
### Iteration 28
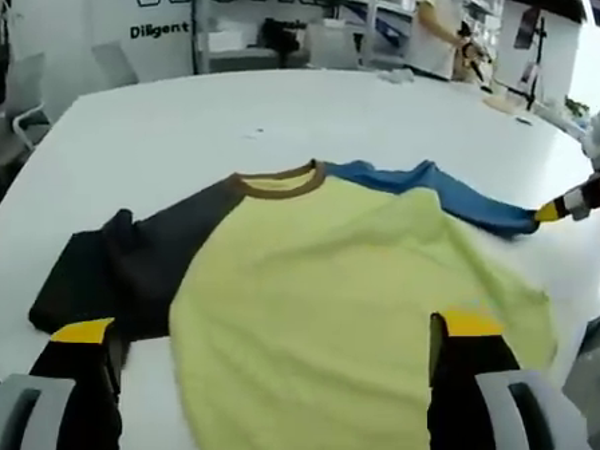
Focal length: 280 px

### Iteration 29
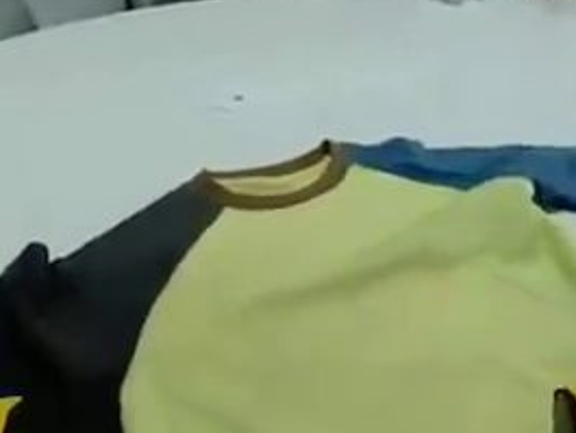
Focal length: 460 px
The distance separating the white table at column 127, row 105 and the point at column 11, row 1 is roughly 63.2 inches.
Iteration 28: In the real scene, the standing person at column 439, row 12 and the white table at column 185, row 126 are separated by 60.2 inches, point to point.
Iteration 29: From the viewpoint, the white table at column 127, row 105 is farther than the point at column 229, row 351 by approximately 10.2 inches.
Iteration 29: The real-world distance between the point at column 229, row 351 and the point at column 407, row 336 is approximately 4.0 inches.
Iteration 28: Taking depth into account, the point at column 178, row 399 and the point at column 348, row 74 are 47.4 inches apart.
